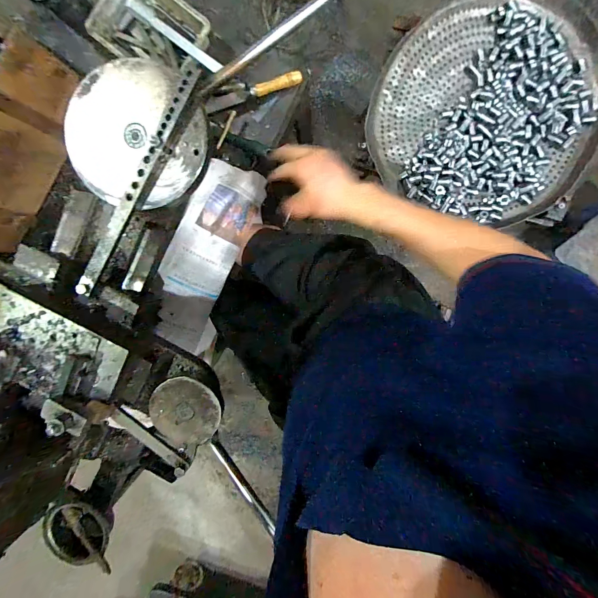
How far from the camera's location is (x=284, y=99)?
52.6cm

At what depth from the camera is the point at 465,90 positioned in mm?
553

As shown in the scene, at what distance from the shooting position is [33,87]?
1.546 feet

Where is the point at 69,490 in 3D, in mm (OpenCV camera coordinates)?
(-464, 386, 628)

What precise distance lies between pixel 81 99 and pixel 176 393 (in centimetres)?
41.6

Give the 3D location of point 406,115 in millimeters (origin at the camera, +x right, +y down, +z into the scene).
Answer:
(197, -336, 570)

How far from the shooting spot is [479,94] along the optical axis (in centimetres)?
54.9

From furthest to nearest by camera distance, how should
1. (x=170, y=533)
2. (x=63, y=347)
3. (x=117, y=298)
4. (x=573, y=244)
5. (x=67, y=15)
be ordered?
(x=170, y=533) > (x=573, y=244) > (x=67, y=15) > (x=117, y=298) > (x=63, y=347)

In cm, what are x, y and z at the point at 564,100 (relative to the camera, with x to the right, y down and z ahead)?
(45.0, -33.6, 52.8)

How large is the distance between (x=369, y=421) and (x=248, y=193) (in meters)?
0.43

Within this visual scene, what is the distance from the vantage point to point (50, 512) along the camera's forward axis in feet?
2.00

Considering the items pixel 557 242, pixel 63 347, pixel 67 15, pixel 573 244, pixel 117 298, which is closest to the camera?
pixel 63 347

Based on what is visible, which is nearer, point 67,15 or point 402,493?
point 402,493

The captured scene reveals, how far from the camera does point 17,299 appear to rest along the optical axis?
1.293ft

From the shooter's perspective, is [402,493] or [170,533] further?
[170,533]

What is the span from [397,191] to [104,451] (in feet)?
2.58

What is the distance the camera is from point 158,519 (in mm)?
1443

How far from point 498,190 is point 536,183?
0.07 m

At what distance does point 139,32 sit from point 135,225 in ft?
1.11

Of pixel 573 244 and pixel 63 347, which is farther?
pixel 573 244

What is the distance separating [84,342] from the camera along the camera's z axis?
39.6 cm

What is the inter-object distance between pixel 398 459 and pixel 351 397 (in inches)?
4.46

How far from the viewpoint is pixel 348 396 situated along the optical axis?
0.53 meters
